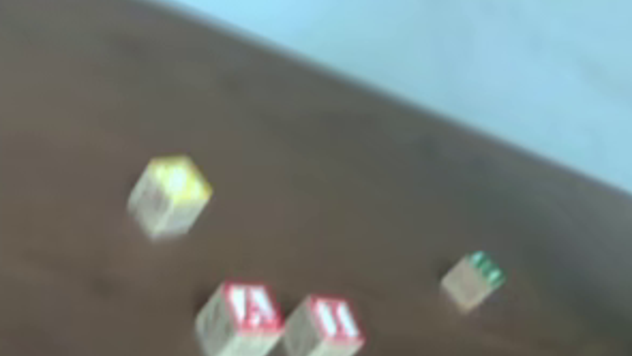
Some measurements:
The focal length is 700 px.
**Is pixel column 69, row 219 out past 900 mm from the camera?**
No.

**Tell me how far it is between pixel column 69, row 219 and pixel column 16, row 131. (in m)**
0.068 m.

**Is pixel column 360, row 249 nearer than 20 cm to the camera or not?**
No.

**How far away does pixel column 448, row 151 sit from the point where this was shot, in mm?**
757 mm.

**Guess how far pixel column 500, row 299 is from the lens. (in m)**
0.578 m.

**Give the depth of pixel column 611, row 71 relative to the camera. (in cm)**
90.9 cm.

